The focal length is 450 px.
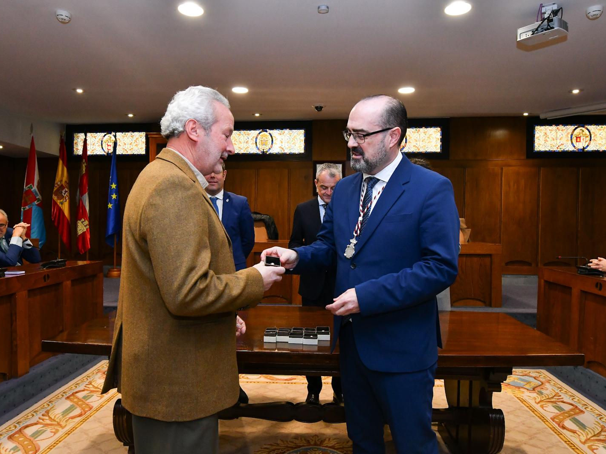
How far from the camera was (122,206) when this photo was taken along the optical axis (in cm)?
887

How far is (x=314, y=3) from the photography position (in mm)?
3756

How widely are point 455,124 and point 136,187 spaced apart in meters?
7.91

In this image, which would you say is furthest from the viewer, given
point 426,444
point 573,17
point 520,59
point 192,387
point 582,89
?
point 582,89

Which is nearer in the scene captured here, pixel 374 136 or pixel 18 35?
pixel 374 136

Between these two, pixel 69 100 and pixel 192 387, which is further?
pixel 69 100

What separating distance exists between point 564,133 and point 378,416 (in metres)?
8.19

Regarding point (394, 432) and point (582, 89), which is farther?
point (582, 89)

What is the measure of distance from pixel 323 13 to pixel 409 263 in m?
3.13

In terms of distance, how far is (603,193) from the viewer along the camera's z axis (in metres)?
8.04

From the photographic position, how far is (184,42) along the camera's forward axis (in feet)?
15.1

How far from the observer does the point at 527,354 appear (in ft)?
6.00

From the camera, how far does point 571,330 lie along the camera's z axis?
3.88 m

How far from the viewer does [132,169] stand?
29.1 feet

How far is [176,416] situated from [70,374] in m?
3.27

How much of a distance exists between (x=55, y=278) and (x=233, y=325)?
116 inches

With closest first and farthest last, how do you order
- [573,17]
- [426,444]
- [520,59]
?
1. [426,444]
2. [573,17]
3. [520,59]

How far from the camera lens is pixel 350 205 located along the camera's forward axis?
1670mm

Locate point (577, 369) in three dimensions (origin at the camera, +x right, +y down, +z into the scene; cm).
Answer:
(228, 118, 375)

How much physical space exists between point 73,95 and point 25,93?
2.06ft

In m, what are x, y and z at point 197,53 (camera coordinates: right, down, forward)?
(-1.14, -1.89, 4.89)

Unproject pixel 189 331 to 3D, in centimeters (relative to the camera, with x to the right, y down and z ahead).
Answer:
(-31, 29, 123)

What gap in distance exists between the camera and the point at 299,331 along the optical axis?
204cm
